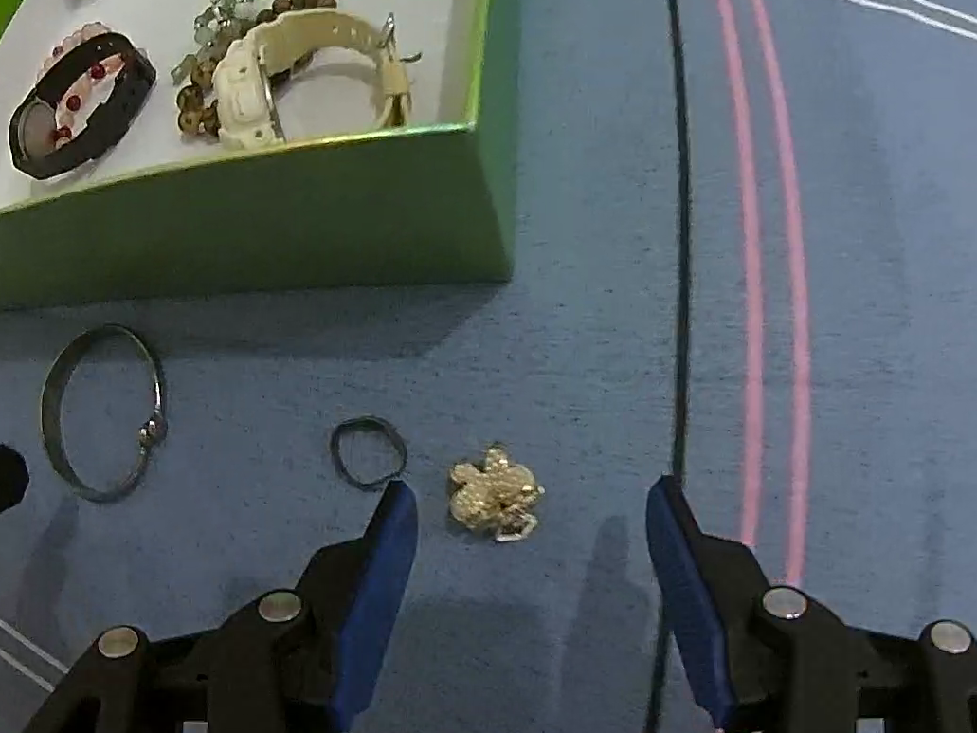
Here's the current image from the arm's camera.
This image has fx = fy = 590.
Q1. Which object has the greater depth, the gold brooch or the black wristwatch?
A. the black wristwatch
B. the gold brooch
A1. A. the black wristwatch

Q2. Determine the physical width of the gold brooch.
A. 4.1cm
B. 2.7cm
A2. B. 2.7cm

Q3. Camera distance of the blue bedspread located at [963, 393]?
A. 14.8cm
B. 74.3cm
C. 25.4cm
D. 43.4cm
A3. A. 14.8cm

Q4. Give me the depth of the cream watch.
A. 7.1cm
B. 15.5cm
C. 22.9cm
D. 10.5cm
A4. B. 15.5cm

